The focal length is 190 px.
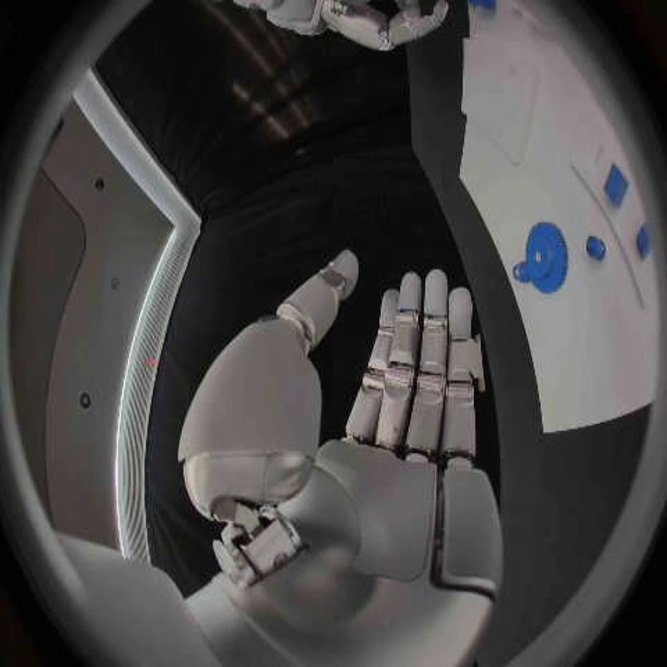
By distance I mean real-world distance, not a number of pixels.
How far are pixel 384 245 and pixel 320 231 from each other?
0.326 meters

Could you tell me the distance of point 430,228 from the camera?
69.1 centimetres

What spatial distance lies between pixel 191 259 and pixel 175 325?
0.514m

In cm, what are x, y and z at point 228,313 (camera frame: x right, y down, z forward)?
(-58.1, -9.3, 93.2)

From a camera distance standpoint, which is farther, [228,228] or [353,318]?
[228,228]

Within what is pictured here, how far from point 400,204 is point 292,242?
552 mm

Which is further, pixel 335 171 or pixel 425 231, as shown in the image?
pixel 335 171

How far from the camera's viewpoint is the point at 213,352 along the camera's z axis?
0.893 m

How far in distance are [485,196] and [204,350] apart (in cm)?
123.1

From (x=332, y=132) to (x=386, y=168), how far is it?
39.8 centimetres

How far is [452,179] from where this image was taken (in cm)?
30.1

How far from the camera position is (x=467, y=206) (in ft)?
0.885

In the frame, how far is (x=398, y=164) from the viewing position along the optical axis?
2.791 ft

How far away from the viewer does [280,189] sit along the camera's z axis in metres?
1.112

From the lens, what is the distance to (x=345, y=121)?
847mm

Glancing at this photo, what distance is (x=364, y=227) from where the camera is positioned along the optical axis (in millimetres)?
797

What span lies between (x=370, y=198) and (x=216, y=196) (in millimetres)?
1346

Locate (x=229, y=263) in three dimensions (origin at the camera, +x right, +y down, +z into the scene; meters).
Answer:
(-0.669, -0.361, 1.060)

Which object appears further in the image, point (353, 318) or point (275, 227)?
point (275, 227)

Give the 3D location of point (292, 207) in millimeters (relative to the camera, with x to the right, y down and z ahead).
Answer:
(-254, -596, 1004)

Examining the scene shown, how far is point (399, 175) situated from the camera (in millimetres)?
824
